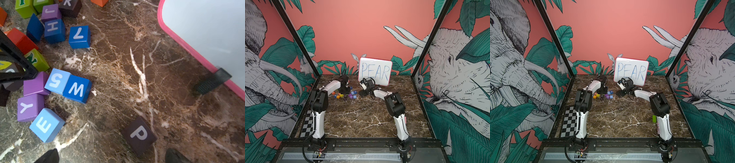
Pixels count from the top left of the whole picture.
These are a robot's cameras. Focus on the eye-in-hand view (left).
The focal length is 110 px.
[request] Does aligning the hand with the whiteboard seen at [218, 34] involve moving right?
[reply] yes
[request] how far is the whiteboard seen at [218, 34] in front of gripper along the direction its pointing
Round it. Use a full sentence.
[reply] Along the gripper's pointing direction, the whiteboard seen at [218, 34] lies ahead of the fingertips by 7 centimeters.
